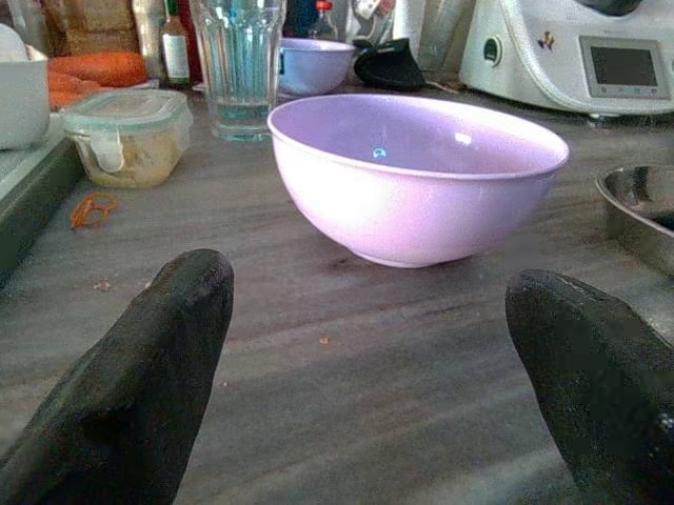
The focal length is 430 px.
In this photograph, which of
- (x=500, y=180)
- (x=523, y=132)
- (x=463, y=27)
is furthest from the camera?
(x=463, y=27)

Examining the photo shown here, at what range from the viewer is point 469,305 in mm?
191

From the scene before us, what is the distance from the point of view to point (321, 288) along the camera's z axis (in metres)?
0.195

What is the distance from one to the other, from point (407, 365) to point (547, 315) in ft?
0.265

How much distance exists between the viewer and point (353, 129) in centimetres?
25.1

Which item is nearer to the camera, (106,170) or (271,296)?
(271,296)

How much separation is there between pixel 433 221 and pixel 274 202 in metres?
0.133

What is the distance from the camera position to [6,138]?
0.803ft

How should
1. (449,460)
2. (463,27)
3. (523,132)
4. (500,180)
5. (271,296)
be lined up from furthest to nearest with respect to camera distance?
1. (463,27)
2. (523,132)
3. (271,296)
4. (500,180)
5. (449,460)

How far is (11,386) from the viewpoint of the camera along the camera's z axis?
139 millimetres

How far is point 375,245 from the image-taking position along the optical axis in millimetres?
185

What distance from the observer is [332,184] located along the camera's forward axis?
6.70 inches

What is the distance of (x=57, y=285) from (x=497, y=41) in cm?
60.9

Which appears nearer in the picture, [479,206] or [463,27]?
[479,206]

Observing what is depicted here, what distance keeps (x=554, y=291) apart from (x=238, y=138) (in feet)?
1.104

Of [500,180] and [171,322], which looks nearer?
[171,322]

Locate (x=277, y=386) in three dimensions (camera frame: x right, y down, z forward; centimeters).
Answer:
(-2.2, 4.7, 14.5)

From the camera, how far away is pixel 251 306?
0.593 feet

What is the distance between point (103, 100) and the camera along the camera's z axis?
0.919 feet

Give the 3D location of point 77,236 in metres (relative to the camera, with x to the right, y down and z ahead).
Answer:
(-0.138, -0.008, 0.221)

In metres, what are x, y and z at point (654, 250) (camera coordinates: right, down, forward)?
(0.162, 0.000, 0.217)

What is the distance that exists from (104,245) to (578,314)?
0.216m

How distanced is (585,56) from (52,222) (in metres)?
0.595
